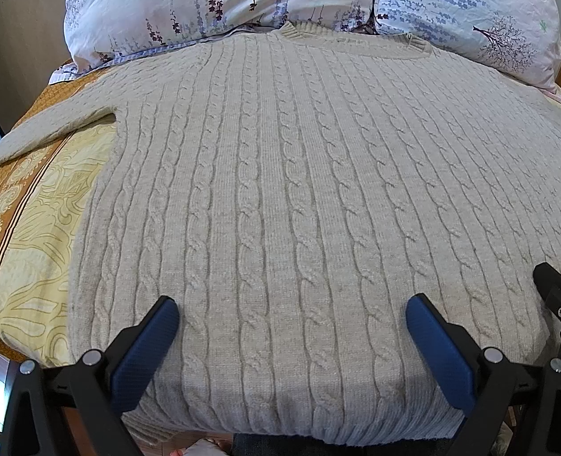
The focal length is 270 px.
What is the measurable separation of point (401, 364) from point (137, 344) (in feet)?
0.319

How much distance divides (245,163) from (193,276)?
73 mm

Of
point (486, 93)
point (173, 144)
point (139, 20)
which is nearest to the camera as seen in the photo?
point (173, 144)

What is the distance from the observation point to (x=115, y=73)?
0.876 ft

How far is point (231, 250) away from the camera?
0.123 meters

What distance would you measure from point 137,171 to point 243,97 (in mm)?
107

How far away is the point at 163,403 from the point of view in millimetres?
87

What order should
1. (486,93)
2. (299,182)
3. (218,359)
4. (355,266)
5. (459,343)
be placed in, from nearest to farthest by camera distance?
(459,343), (218,359), (355,266), (299,182), (486,93)

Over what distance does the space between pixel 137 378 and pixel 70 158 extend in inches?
8.45

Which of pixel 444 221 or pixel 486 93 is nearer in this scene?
pixel 444 221

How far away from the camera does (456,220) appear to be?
0.126 metres

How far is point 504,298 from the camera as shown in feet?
0.320

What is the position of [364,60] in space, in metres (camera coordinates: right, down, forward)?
(0.092, -0.188, 0.254)

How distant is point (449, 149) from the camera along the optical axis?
16.3cm

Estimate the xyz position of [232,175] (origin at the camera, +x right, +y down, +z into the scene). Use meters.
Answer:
(-0.027, -0.030, 0.150)

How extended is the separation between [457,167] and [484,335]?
112 mm

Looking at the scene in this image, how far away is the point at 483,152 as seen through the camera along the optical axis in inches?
6.41

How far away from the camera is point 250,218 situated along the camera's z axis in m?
0.133

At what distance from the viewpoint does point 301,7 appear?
28.3cm

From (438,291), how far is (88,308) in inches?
6.44

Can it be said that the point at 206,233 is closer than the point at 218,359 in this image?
No

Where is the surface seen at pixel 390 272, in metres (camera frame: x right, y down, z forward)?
(0.049, 0.020, 0.114)

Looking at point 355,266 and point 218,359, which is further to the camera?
point 355,266
